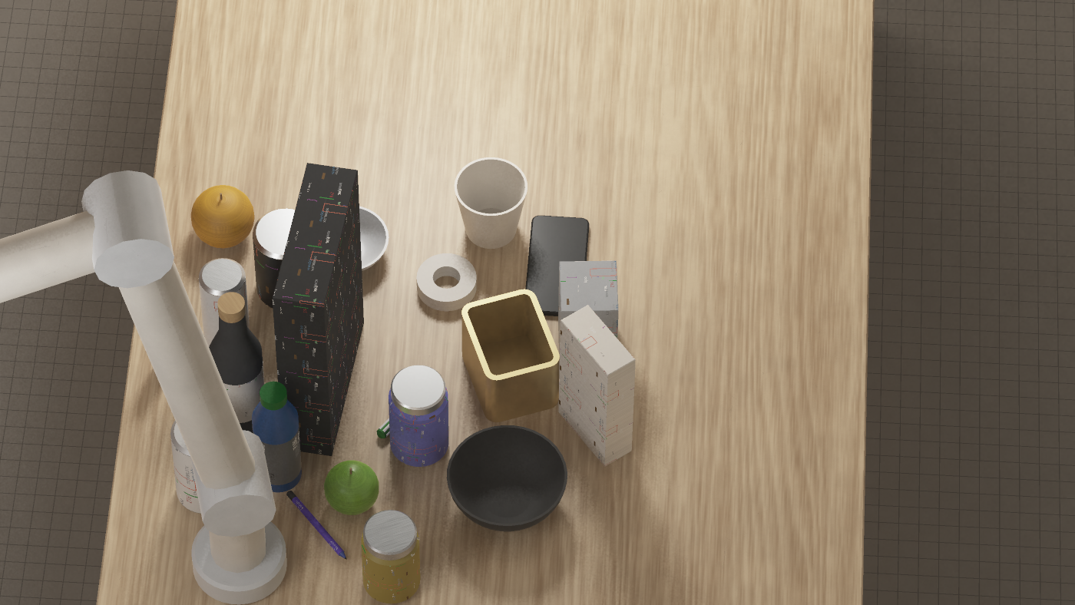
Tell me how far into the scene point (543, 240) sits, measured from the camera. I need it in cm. 538
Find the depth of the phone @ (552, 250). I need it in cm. 537
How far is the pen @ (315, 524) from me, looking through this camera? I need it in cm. 514
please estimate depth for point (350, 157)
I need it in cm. 545
